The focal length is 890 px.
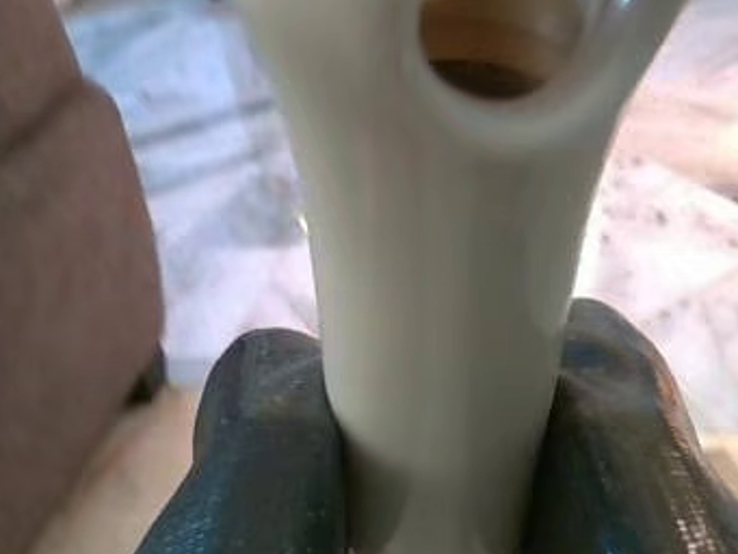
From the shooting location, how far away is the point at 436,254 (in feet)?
0.21

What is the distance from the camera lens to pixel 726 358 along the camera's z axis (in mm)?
1119

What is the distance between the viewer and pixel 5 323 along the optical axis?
85.7cm

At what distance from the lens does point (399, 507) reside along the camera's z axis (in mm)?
82

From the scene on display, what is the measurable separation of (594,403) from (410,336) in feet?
0.07

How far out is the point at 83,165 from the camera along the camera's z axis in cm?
95.0

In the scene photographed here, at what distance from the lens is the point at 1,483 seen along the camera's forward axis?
86.6 centimetres

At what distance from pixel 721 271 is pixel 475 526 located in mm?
1271

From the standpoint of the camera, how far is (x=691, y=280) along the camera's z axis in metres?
1.25

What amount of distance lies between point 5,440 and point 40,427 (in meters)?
0.05

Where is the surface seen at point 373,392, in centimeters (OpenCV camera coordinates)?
(0.0, 1.0, 7.4)

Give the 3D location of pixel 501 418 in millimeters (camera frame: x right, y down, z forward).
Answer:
(11, 12, 75)

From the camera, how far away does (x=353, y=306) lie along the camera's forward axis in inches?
2.79

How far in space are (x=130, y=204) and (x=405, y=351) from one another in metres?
1.01

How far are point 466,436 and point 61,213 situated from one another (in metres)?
0.91

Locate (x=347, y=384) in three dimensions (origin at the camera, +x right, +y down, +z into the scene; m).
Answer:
(-0.002, 0.009, 0.076)

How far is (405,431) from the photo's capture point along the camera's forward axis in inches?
2.95

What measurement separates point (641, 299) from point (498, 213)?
1229 millimetres
